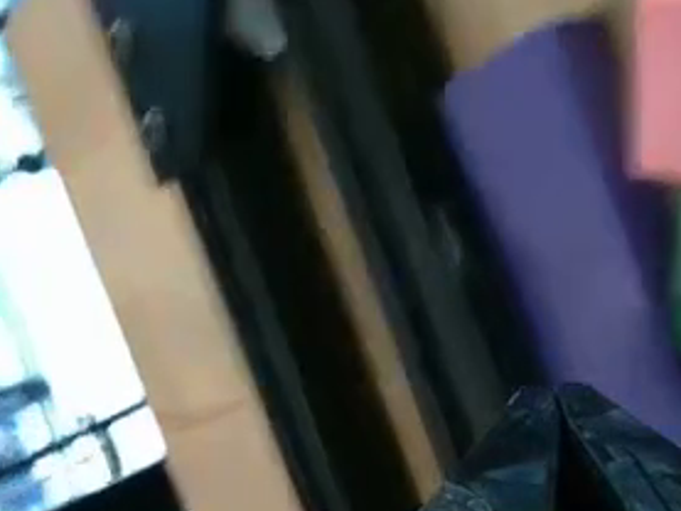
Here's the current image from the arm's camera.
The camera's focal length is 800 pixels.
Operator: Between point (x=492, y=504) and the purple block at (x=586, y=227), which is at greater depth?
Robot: purple block at (x=586, y=227)
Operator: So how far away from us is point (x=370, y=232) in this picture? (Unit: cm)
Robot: 14.5
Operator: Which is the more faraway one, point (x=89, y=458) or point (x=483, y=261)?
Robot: point (x=89, y=458)
